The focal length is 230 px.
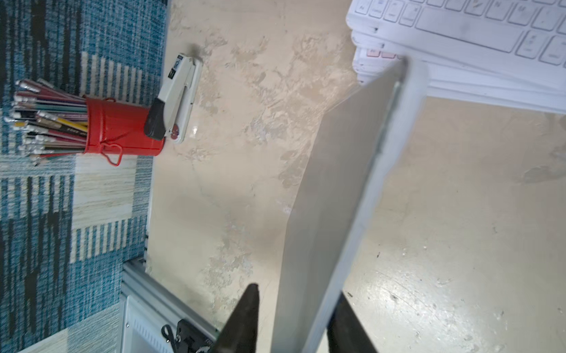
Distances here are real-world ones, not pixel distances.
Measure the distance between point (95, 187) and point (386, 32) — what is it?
0.589m

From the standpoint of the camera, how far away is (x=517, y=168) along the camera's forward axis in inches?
8.39

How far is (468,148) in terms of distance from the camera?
0.231 metres

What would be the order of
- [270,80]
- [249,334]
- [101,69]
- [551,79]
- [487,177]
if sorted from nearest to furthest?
1. [249,334]
2. [551,79]
3. [487,177]
4. [270,80]
5. [101,69]

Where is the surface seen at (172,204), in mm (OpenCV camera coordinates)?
(-226, 53, 482)

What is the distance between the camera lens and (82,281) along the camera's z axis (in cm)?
52.3

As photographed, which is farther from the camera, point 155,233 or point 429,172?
point 155,233

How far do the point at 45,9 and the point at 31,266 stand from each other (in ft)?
1.368

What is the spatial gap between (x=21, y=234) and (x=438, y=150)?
66.4cm

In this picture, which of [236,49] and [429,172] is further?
[236,49]

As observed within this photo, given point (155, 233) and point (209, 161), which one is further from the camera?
point (155, 233)

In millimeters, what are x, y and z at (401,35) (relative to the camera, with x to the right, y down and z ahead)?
(123, -136, 228)

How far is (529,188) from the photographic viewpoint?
0.690ft

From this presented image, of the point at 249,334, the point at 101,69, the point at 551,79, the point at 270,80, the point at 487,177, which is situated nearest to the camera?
the point at 249,334

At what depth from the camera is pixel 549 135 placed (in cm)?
20.0

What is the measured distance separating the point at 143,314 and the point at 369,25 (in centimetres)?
69.3

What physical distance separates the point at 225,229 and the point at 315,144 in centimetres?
22.3

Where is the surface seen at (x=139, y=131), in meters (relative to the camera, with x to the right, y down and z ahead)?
(-0.268, -0.080, 0.438)

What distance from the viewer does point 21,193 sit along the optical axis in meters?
0.407

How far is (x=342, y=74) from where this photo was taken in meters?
0.291

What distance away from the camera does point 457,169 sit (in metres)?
0.238

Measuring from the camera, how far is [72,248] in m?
0.491

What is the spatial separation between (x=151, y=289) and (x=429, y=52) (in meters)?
0.651
